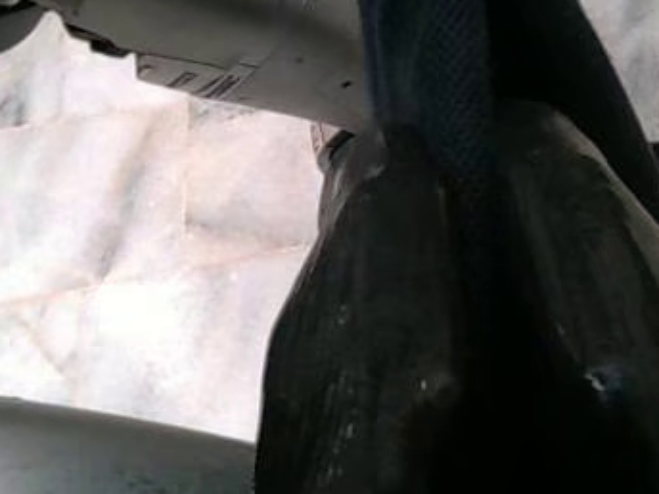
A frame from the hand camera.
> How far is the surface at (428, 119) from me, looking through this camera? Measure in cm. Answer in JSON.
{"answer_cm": 7.5}
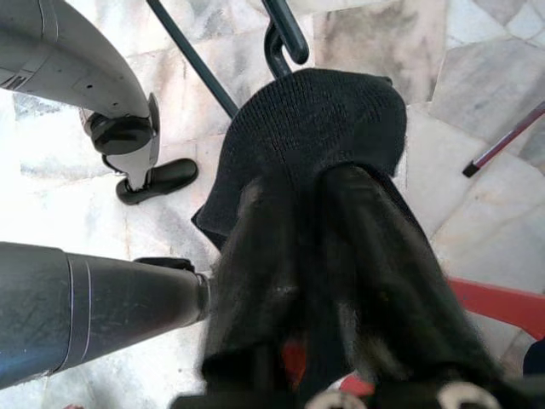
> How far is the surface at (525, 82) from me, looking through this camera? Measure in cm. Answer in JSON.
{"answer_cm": 80.8}
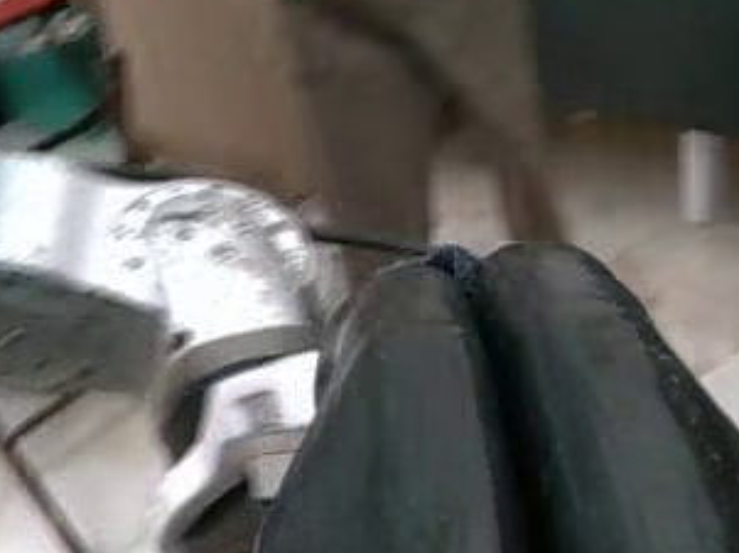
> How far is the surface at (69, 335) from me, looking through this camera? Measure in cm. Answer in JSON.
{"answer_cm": 28.6}
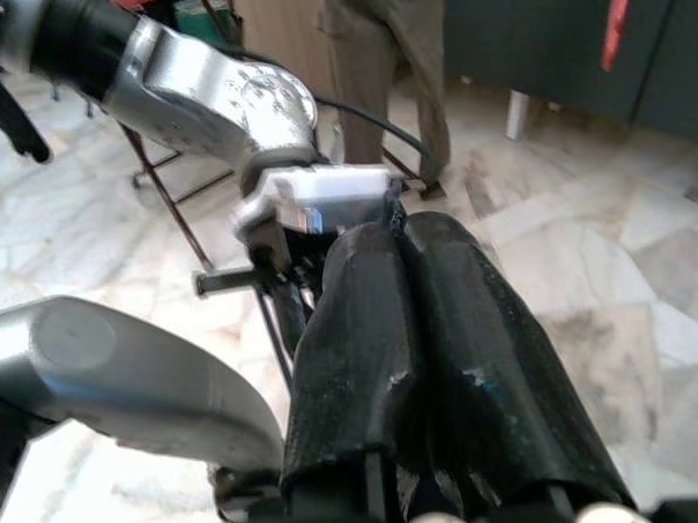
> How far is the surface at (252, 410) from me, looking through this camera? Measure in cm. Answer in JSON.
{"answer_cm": 44.4}
